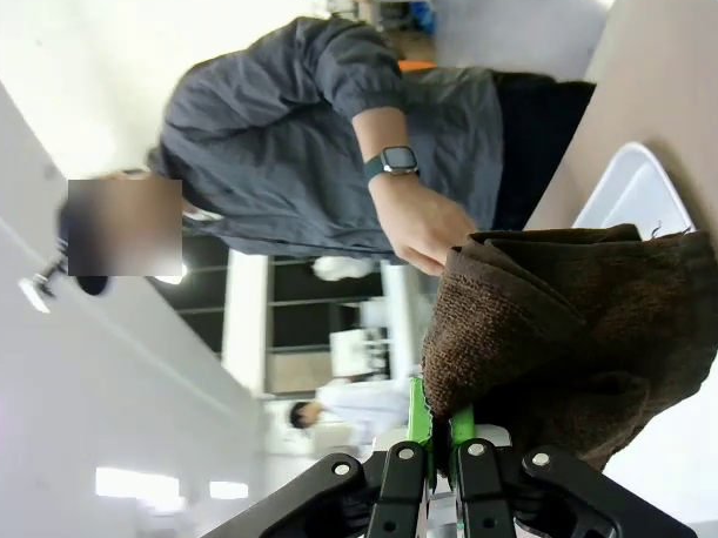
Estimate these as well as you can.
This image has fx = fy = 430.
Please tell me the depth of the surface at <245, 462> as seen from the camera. 4.87 meters
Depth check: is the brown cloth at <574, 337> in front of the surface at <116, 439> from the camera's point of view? yep
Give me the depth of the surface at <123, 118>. 3.65 meters
